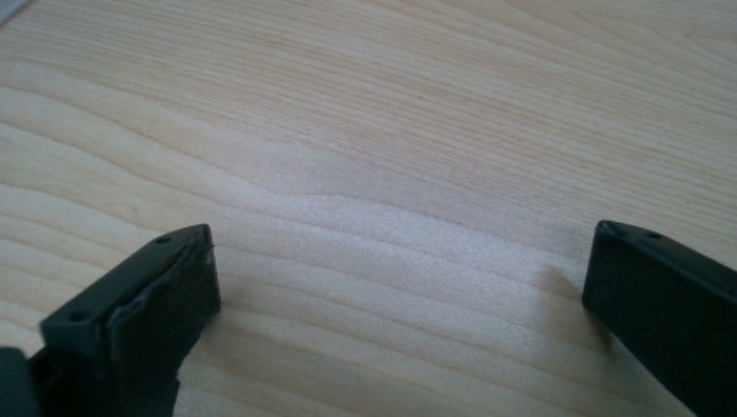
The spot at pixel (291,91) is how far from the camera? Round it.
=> Around 13cm
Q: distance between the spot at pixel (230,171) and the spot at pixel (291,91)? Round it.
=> Around 4cm
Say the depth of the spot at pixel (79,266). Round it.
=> Around 10cm
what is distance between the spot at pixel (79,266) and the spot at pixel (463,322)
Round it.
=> Around 10cm
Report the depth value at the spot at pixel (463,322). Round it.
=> Around 10cm
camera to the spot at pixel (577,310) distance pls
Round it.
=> Around 10cm
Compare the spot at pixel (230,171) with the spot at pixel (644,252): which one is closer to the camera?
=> The spot at pixel (644,252)
